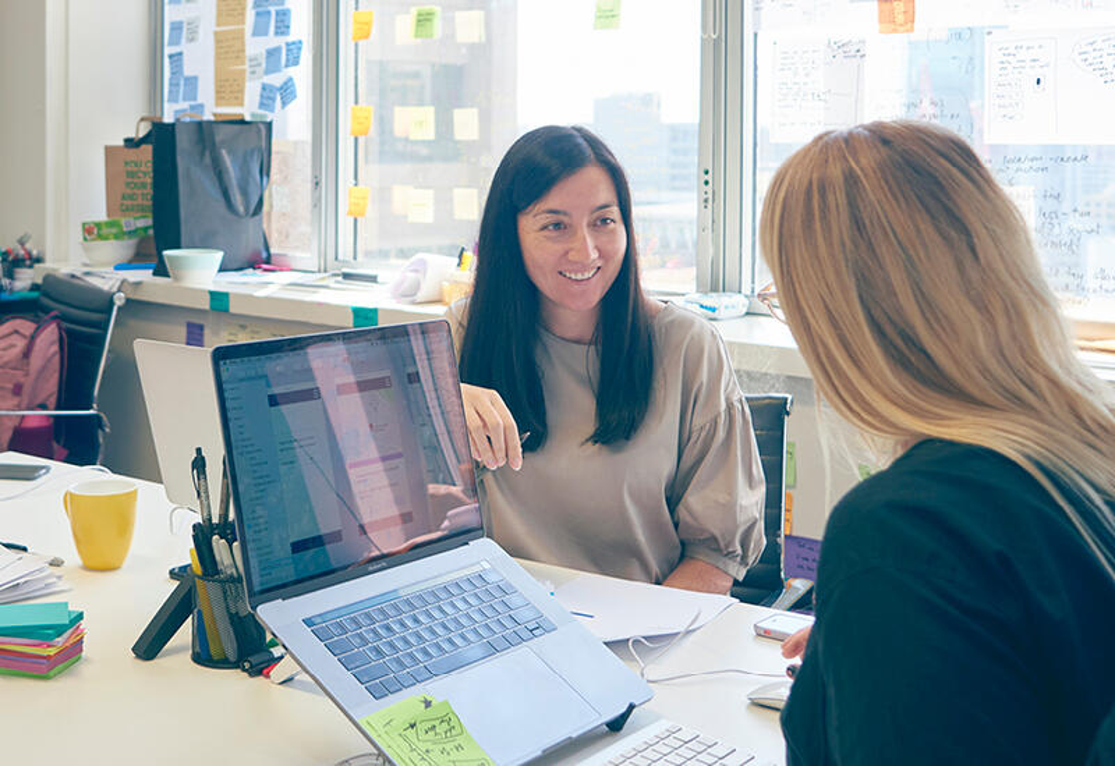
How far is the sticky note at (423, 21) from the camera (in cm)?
329.5
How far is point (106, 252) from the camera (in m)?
3.797
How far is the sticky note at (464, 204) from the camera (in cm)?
327.5
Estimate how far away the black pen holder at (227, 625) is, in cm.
122.7
